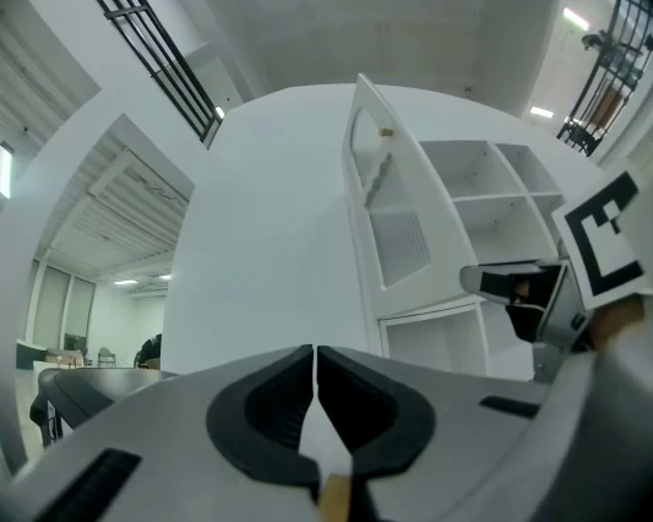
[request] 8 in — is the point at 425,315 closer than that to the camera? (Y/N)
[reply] N
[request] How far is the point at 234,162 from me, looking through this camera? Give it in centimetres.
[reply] Around 123.4 cm
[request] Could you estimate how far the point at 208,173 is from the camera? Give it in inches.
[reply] Around 50.1 in
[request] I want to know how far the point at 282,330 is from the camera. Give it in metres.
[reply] Around 0.731 m
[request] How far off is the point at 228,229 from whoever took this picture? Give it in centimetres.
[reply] Around 98.1 cm
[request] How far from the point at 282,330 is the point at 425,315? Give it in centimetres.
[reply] Around 54.4 cm
